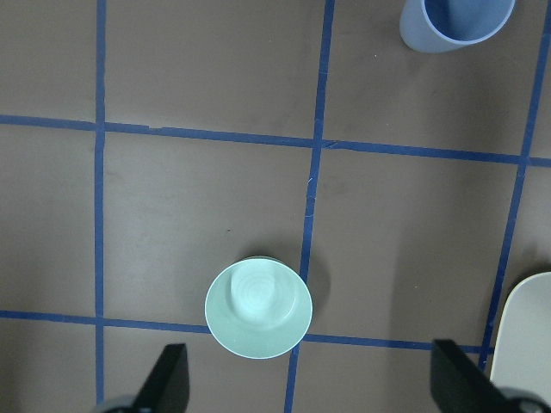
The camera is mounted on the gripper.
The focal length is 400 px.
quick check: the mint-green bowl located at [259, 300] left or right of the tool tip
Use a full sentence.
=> Relative to the end effector, the mint-green bowl falls on the left.
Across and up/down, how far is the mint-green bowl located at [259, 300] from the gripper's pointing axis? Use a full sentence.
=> To line the gripper up with the mint-green bowl located at [259, 300] in its own frame, it should move 3.6 centimeters to the left and 8.8 centimeters down.
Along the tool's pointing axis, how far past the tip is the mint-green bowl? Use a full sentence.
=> Moving straight along its axis, the tool tip reaches the level of the mint-green bowl after 31.5 centimeters.
